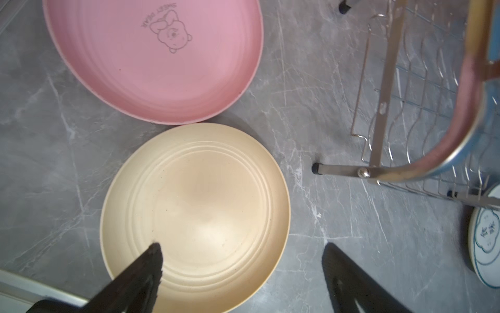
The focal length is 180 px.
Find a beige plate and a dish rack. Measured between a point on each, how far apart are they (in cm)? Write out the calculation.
Beige plate: at (195, 190), depth ≈ 21.1 cm
Dish rack: at (387, 114), depth ≈ 18.0 cm
Difference in the image plane ≈ 22.1 cm
Depth difference = 21.1 − 18.0 = 3.1 cm
Straight-line distance = √(difference in the image plane² + depth difference²) = √(22.1² + 3.1²) = 22.3 cm
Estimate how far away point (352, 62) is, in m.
0.269
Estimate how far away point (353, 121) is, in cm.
27.1
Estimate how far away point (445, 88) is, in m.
0.327
